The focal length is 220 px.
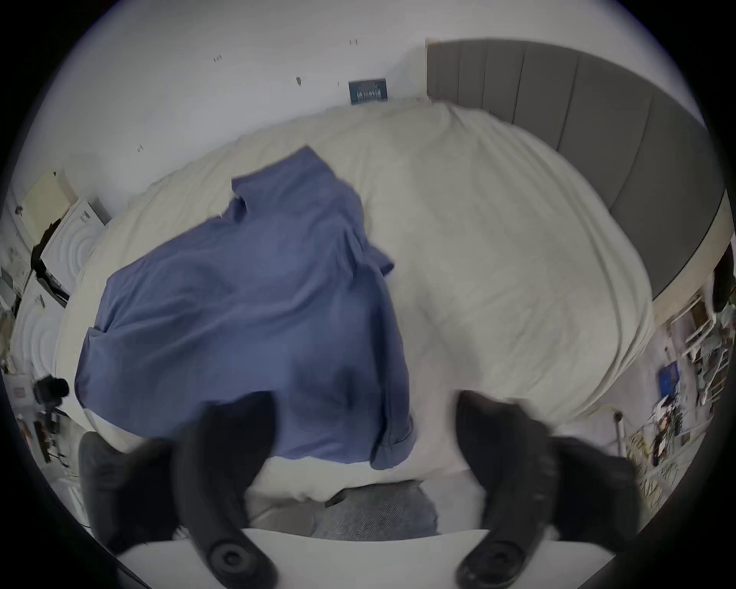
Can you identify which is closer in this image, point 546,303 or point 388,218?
point 546,303

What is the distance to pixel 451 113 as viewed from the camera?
442mm

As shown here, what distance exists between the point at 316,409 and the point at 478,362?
135mm

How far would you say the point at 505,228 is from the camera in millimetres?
225

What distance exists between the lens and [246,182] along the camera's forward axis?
1.047 feet

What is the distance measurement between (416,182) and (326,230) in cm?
15.3

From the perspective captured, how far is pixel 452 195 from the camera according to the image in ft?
0.852

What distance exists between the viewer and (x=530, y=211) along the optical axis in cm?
23.6

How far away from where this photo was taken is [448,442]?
132 millimetres

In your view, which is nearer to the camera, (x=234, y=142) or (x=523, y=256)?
(x=523, y=256)

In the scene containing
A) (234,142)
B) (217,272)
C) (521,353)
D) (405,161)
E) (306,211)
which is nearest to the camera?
(521,353)

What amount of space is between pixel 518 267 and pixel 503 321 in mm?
70

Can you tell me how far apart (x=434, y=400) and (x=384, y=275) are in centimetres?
12.1

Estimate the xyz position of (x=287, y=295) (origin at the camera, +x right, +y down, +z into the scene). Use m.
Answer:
(-0.077, 0.001, 0.200)

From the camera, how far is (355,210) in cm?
24.7

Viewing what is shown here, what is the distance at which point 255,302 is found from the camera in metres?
0.199

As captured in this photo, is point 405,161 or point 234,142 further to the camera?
point 234,142

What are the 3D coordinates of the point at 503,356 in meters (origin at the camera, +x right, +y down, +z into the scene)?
(0.115, 0.052, 0.158)

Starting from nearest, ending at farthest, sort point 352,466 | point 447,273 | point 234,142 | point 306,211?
1. point 352,466
2. point 447,273
3. point 306,211
4. point 234,142

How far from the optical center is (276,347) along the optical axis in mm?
180

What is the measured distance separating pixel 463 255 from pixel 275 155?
1.529 ft

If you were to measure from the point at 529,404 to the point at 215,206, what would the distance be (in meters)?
0.531

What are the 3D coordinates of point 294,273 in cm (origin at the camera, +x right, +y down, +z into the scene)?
(-7.5, -2.3, 21.5)
